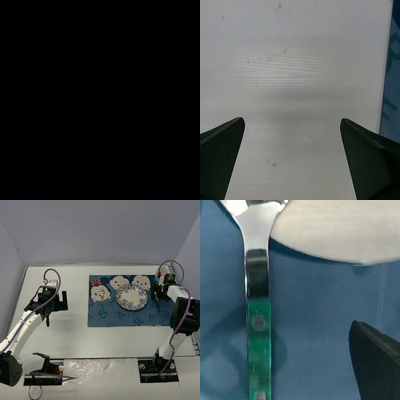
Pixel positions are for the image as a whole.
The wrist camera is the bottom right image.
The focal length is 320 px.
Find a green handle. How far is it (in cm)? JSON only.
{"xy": [260, 368], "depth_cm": 16.9}
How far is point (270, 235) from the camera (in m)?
0.152
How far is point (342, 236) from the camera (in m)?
0.156
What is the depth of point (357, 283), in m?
0.164
